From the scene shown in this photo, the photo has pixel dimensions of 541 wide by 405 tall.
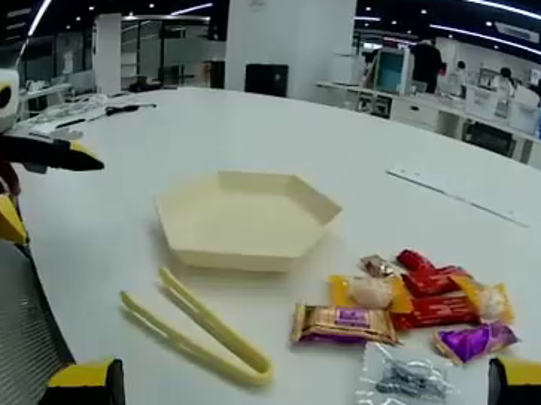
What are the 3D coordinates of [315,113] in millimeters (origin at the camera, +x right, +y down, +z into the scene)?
(156, -324, 1104)

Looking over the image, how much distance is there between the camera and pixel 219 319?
238mm

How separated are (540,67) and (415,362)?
7.392 metres

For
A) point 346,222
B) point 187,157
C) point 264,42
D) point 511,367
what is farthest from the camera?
point 264,42

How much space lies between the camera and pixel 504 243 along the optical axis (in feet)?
1.180

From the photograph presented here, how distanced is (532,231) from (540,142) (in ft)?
6.355

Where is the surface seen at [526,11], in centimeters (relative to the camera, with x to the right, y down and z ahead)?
(366.5, -304.1, 285.0)

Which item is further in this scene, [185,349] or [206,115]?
[206,115]

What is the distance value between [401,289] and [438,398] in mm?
113

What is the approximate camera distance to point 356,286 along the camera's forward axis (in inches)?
9.91

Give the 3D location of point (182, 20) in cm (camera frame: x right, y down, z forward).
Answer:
(-194.2, -384.7, 565.9)

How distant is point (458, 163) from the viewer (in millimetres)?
704

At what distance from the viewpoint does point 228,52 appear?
3.339 m

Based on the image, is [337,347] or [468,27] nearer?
[337,347]

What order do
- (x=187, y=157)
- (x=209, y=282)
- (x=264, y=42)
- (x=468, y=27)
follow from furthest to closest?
(x=468, y=27) → (x=264, y=42) → (x=187, y=157) → (x=209, y=282)

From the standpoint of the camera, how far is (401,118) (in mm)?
2301

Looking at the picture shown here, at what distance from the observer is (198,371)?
0.197m

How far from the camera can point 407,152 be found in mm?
736

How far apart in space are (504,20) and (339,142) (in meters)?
6.141

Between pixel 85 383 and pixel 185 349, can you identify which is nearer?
pixel 85 383

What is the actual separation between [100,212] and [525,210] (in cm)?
73.8

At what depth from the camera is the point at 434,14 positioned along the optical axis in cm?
492.9

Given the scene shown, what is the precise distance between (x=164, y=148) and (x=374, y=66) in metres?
2.361
